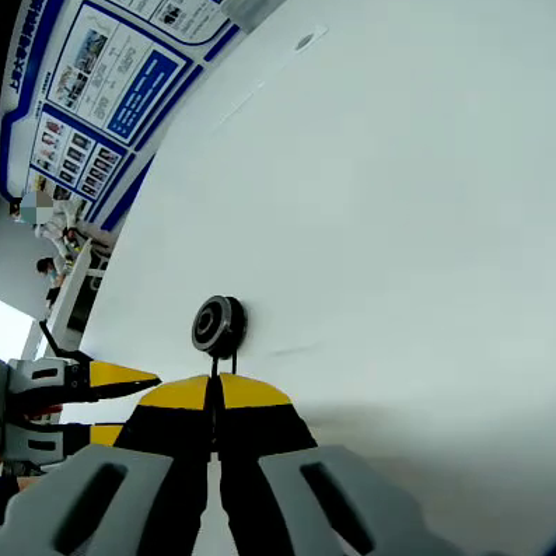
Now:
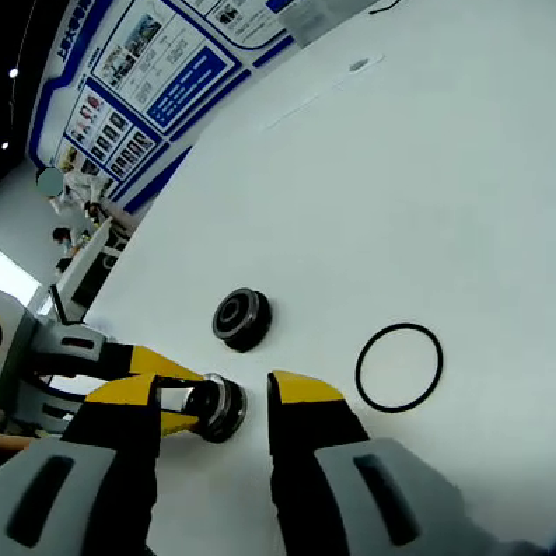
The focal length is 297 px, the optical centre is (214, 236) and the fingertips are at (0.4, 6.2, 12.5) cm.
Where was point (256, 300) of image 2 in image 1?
[229, 306]
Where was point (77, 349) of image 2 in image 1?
[46, 380]
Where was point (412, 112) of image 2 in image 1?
[362, 80]
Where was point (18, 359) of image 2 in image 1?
[0, 403]
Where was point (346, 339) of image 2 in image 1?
[320, 332]
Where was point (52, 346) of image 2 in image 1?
[24, 384]
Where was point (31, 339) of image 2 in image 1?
[8, 382]
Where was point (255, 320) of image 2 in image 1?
[230, 326]
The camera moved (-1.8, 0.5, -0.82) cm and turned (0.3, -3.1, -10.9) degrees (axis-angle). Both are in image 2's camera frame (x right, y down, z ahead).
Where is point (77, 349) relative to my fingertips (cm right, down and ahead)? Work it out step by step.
Same point in image 1: (46, 380)
Lens distortion: too large to triangulate
Depth ~ 17.6 cm
Right of the camera ~ -9.3 cm
Down from the camera ~ 7.7 cm
Offset = (right, down, depth) - fingertips = (-9.3, 7.7, 17.6) - (0.4, 6.2, 12.5) = (-9.7, 1.5, 5.1) cm
Would closing now pinch that exact spot? no
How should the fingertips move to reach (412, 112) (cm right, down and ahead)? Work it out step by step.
Same point in image 1: (362, 80)
Lens distortion: too large to triangulate
Depth ~ 20.5 cm
Right of the camera ~ 17.7 cm
Down from the camera ~ -11.1 cm
Offset = (right, down, depth) - fingertips = (17.7, -11.1, 20.5) - (0.4, 6.2, 12.5) = (17.3, -17.3, 8.0) cm
Would closing now pinch that exact spot? no
